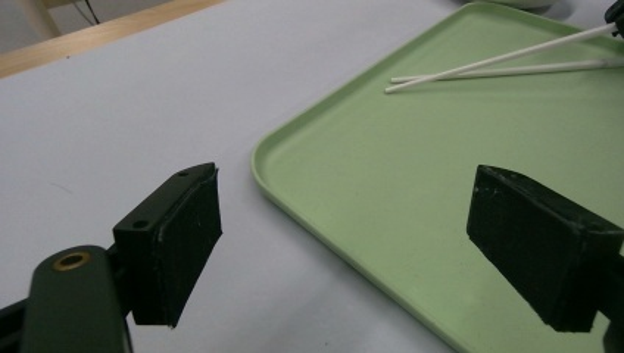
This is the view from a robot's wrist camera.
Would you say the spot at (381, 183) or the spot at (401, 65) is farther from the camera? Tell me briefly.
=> The spot at (401, 65), it's more distant.
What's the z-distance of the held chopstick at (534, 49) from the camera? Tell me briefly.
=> Maybe 30.8 centimetres.
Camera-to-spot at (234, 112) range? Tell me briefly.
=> That's 25.9 centimetres.
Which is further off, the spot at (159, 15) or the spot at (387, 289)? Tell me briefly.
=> The spot at (159, 15), I'd say.
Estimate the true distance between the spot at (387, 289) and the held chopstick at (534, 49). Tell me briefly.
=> Roughly 29.3 centimetres in a straight line.
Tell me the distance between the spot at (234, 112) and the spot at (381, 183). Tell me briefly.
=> Around 13.1 centimetres.
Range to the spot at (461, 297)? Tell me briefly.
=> 16.5 centimetres from the camera.
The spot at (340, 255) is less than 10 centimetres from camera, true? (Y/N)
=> N
